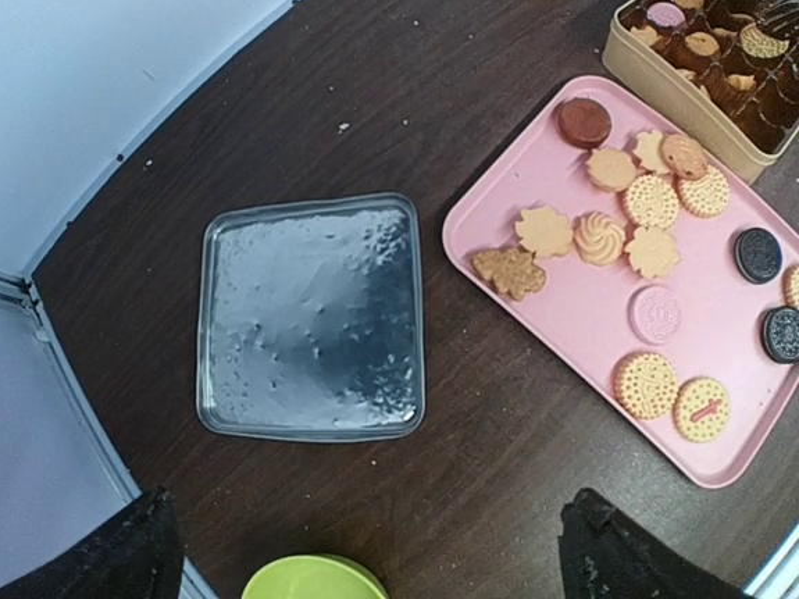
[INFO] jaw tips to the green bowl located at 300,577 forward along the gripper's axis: 11.8 cm
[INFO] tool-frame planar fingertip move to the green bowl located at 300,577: 5.1 cm to the left, then 23.7 cm down
